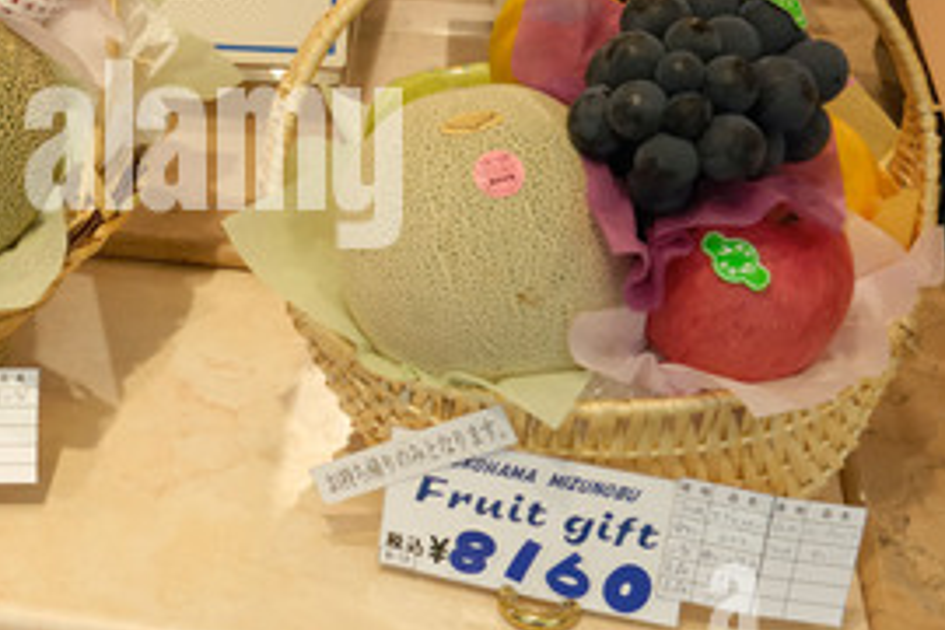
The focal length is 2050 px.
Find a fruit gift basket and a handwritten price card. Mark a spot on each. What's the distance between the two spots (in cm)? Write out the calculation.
Fruit gift basket: pixel (621, 222), depth ≈ 98.8 cm
Handwritten price card: pixel (624, 540), depth ≈ 103.1 cm
Gap across the image ≈ 16.1 cm
Depth gap = 103.1 − 98.8 = 4.3 cm
Total distance = √(gap across the image² + depth gap²) = √(16.1² + 4.3²) = 16.7 cm
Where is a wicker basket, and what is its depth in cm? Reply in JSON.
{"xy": [635, 421], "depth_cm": 98.9}
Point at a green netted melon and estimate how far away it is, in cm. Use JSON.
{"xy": [484, 239], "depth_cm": 100.3}
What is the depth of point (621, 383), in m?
1.007
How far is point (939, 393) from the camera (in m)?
1.206
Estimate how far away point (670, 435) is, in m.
0.997
